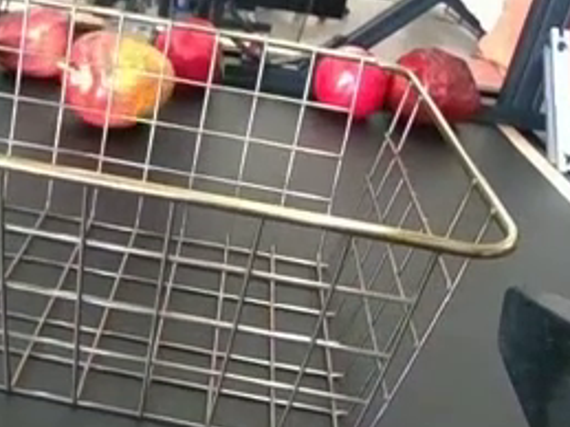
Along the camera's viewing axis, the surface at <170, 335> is 36.3 centimeters out.
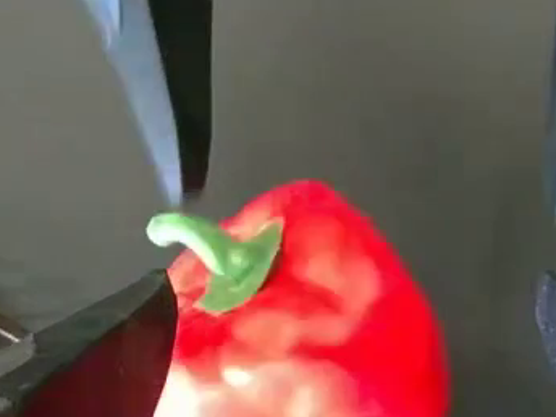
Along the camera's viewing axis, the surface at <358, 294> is 11.6 centimeters out.
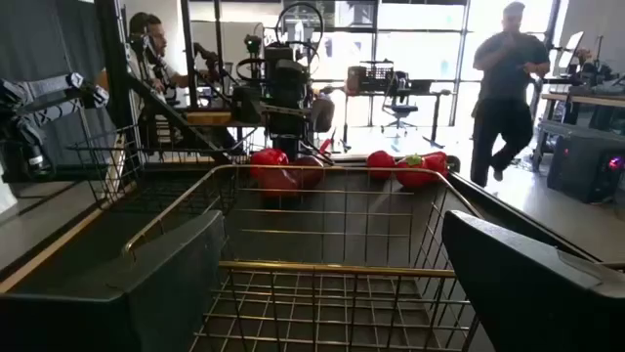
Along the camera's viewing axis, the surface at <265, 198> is 62.3 centimeters out.
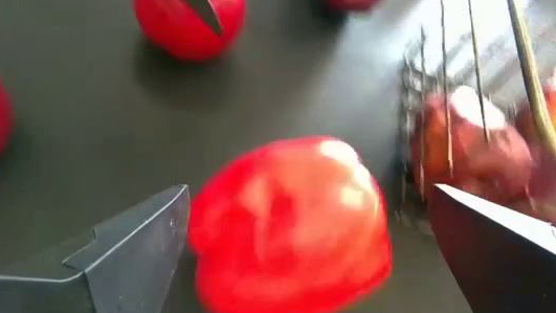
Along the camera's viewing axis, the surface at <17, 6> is 21.7 centimeters out.
